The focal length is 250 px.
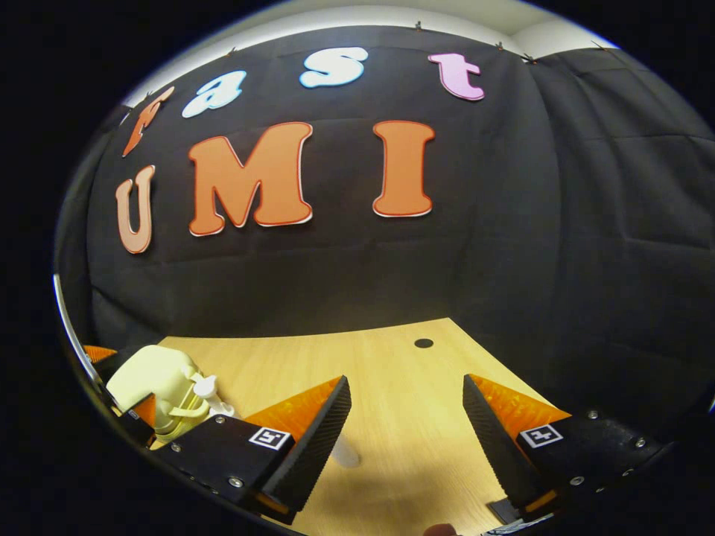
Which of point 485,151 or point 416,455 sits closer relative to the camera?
point 416,455

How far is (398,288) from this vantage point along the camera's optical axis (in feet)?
2.33

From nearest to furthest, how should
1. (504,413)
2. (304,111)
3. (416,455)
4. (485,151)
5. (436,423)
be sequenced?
(504,413), (416,455), (436,423), (304,111), (485,151)

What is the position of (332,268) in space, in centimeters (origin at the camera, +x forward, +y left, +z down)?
(66.3, 7.0, 0.1)

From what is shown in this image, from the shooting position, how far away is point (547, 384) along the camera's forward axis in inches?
22.19

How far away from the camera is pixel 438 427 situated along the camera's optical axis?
1.016ft

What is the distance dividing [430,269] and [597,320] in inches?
22.68

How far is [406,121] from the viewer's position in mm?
533

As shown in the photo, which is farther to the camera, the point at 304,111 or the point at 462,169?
the point at 462,169

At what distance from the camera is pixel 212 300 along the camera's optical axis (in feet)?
2.17

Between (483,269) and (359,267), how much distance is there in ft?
1.32

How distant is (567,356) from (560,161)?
75.8 centimetres

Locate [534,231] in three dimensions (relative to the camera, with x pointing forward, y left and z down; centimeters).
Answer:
(58.2, -53.7, -13.7)

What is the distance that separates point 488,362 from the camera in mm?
471

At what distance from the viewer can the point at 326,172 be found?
1.853ft

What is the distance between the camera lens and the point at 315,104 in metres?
0.49

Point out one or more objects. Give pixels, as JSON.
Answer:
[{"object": "suitcase", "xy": [150, 380]}, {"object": "tube", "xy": [348, 455]}]

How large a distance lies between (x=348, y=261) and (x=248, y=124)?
0.54 metres
